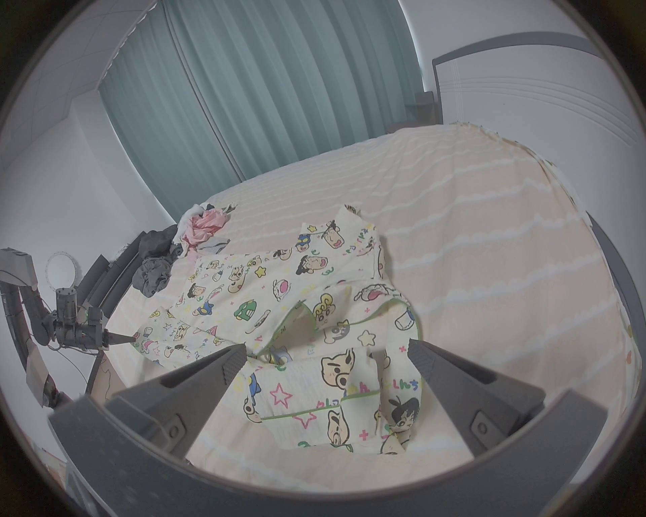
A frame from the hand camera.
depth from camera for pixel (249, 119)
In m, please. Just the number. 1.152
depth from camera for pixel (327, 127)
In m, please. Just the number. 1.167
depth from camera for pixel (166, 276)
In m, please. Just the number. 0.540
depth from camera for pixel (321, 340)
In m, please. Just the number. 0.227
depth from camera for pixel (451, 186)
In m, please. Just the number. 0.263
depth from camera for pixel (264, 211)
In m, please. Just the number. 0.628
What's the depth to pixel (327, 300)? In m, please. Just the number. 0.217
